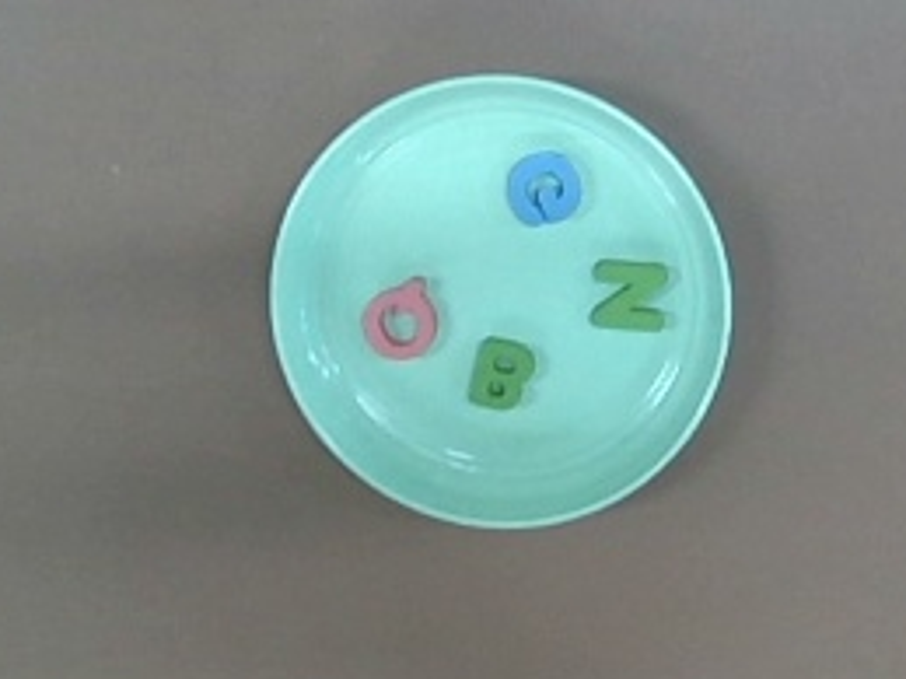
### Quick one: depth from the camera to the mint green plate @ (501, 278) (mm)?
Approximately 601 mm

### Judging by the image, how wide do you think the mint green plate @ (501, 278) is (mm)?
Approximately 198 mm

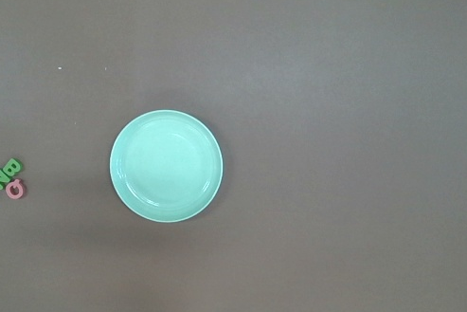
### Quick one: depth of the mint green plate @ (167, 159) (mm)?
Approximately 662 mm

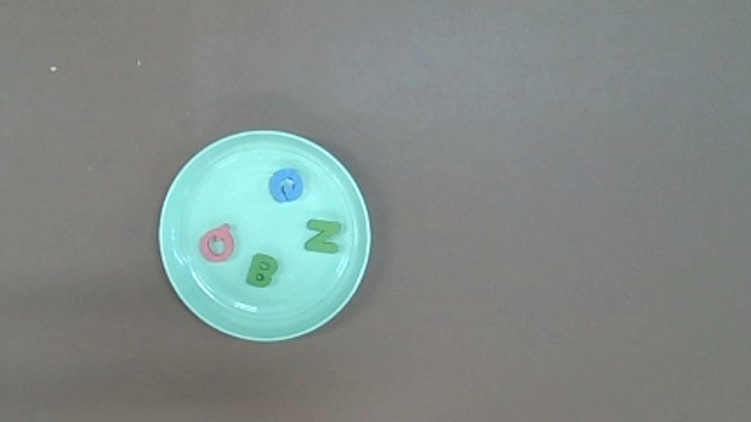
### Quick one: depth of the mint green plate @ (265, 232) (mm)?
Approximately 654 mm

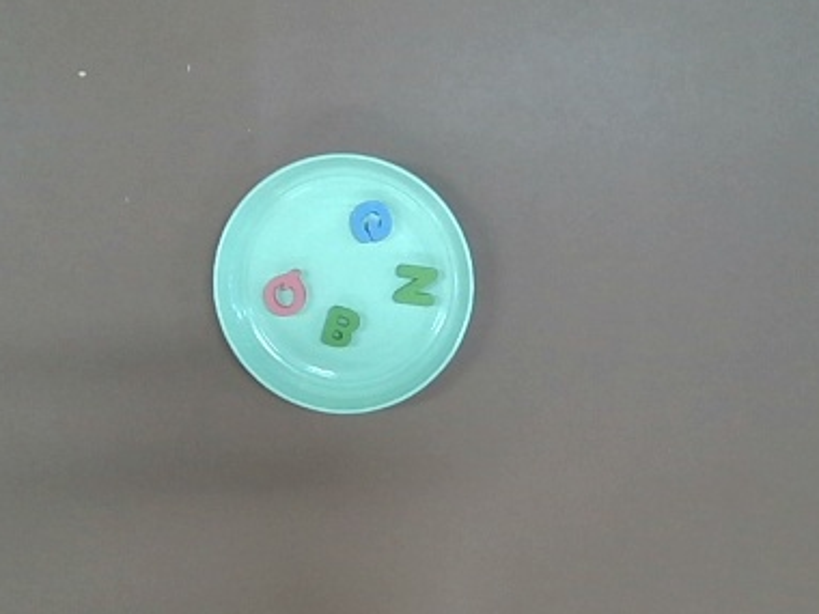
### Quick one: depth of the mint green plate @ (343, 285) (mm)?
Approximately 656 mm

